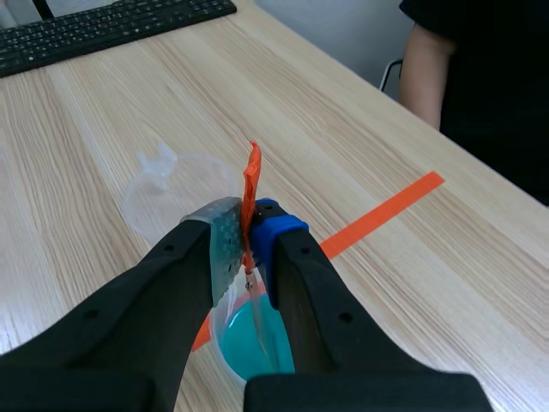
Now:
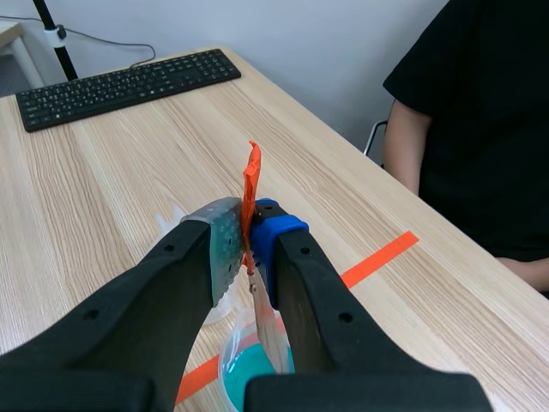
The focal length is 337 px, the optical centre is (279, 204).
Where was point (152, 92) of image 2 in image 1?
[137, 30]
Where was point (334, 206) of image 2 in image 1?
[346, 146]
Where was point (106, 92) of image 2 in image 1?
[85, 31]
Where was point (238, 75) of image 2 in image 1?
[234, 10]
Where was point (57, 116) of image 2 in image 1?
[30, 58]
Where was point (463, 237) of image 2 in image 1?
[496, 177]
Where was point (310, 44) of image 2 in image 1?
out of view
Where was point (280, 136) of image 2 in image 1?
[283, 72]
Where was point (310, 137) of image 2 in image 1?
[317, 73]
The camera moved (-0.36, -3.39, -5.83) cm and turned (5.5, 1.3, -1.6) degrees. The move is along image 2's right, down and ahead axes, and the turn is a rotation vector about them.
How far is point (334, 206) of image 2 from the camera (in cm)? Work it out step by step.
In image 1: (346, 146)
Lens distortion: small
Without the rotation = (346, 146) rotated by (-5.5, -1.3, 1.6) degrees = (338, 181)
Shift in y = 181 − 206 = -25 px
Pixels from centre = 181 − 204 = -23 px
Depth = (focal length × move down − pixels from centre × move ahead) ÷ shift = (337 × (-3.39) − (-23) × (-5.83)) ÷ (-25) = (-1142.43 − 134.09) ÷ (-25) = -1276.52 ÷ (-25) = 51.1 cm
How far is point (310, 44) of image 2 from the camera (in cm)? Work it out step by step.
In image 1: out of view, so can't triangulate
Depth by eye ≈ 80.5 cm
